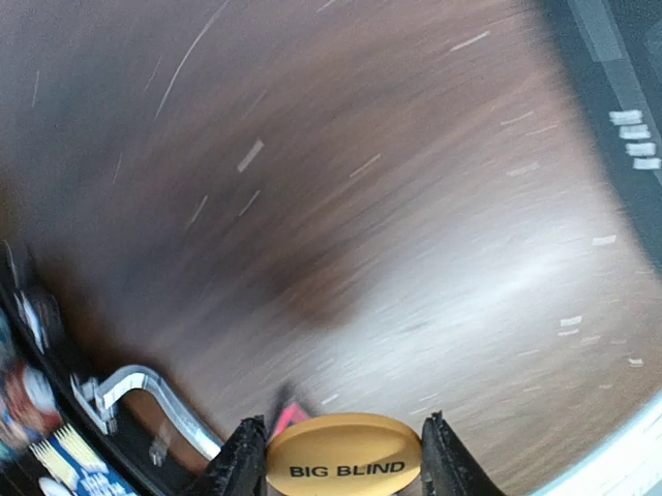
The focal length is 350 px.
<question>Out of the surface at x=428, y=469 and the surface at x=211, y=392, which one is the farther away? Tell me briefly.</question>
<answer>Looks like the surface at x=211, y=392.</answer>
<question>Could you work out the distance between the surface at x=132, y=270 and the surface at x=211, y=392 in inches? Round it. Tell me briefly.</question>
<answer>3 in or so.</answer>
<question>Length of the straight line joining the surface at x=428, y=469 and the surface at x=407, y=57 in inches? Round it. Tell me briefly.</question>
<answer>Roughly 6 in.</answer>
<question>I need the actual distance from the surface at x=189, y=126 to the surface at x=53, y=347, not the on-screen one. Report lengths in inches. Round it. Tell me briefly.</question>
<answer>Estimated: 6 in.</answer>
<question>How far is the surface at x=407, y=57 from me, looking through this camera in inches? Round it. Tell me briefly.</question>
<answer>Around 6 in.</answer>
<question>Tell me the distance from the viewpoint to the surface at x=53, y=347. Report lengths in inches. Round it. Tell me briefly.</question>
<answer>I'd estimate 6 in.</answer>
